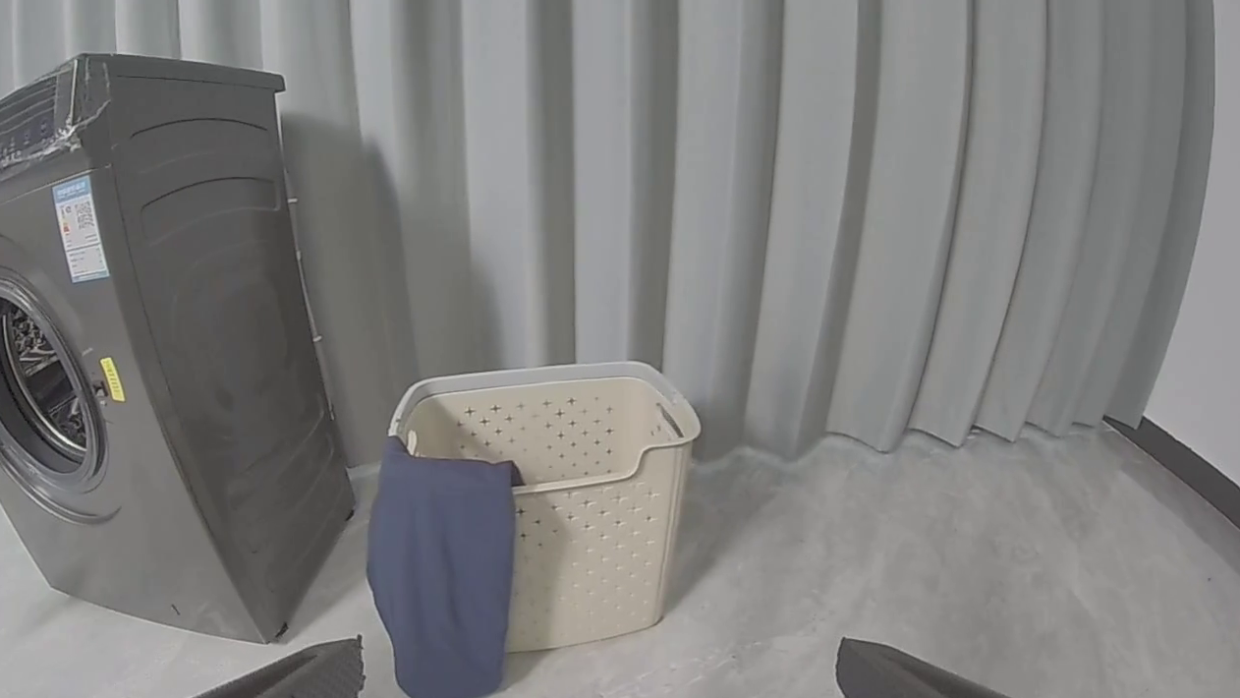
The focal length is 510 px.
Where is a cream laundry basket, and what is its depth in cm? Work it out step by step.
Position in the image: (601, 438)
Edges: (539, 369), (567, 644)
Size in the image = √((567 − 539)² + (644 − 369)²) = 276 px
Real size ≈ 41.6 cm
Depth = focal length × real size ÷ size in the image = 510 × 41.6 ÷ 276 = 76.9 cm
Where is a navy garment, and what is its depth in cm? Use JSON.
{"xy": [444, 512], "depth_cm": 52.8}
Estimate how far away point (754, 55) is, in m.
0.783
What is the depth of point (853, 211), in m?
0.923
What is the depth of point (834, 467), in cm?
112.4
